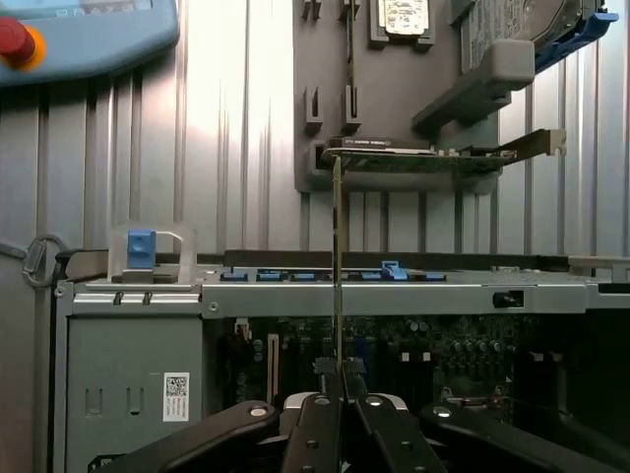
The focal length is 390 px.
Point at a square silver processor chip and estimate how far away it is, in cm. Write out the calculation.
Position in the image: (401, 17)
Opposite edges: (379, 17), (428, 17)
Apparent size = 428 - 379 = 49 px
Real size ≈ 4.9 cm
Distance from the camera = focal length · real size / apparent size = 390 · 4.9 / 49 = 39.0 cm
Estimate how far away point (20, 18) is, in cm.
31.1
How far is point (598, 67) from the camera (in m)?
0.423
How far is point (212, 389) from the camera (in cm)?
25.1
